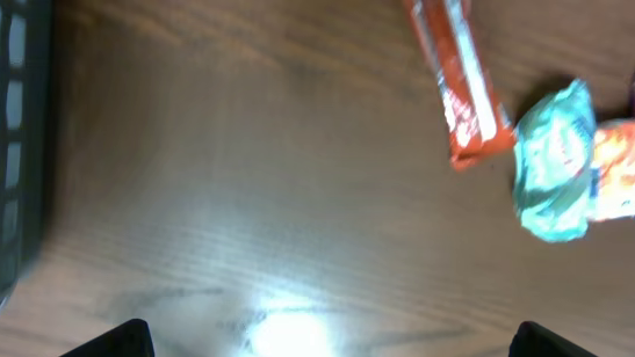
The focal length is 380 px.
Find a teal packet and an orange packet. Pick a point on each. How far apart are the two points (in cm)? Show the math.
Teal packet: pixel (556, 128), depth ~ 26.6 cm
Orange packet: pixel (626, 138), depth ~ 27.7 cm
Gap across the image ~ 5.9 cm
Depth gap = 27.7 - 26.6 = 1.1 cm
Straight-line distance = sqrt(gap across the image**2 + depth gap**2) = sqrt(5.9**2 + 1.1**2) = 6.0 cm
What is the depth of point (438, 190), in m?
0.31
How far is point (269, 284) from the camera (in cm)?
31.6
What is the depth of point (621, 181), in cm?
28.2
